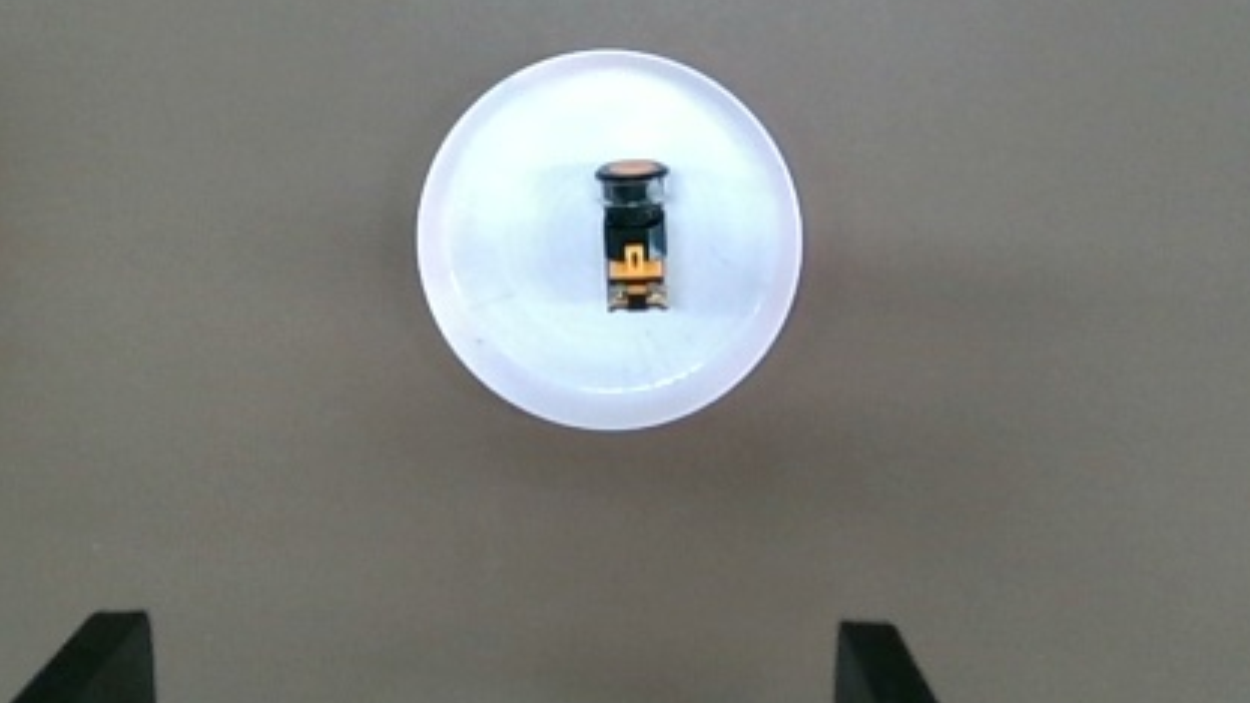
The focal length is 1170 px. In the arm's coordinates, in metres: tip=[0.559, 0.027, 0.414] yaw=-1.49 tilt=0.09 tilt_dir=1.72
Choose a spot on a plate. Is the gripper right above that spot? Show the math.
Plate: pixel (515, 301)
Spot straight below the gripper: (623, 255)
Gap right in the picture ≈ -0.056 m
Gap up in the picture ≈ -0.029 m
Picture right, in the arm's axes = (cos(yaw), sin(yaw)) = (cos(-1.49), sin(-1.49)) = (0.081, -0.997)
Picture up, in the arm's axes = (-sin(yaw), cos(yaw)) = (0.997, 0.081)
Move = gap right × picture right + gap up × picture up = -0.056 × (0.081, -0.997) + (-0.029) × (0.997, 0.081) = (-0.033, 0.053) m
Target = tip + move = (0.559, 0.027) + (-0.033, 0.053) = (0.526, 0.080) m
Length of the move = √((-0.033)² + 0.053²) = 0.062 m
Lined up (within 0.02 m)? 0.062 ≥ 0.02, so no
